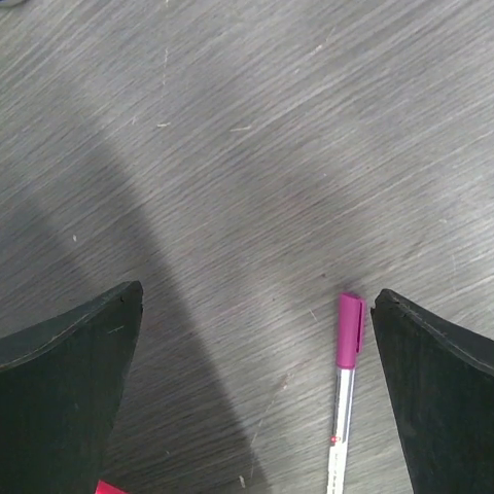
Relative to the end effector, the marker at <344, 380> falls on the right.
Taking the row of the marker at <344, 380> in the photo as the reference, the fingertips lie above it.
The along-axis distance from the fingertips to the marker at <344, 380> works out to 0.8 centimeters.
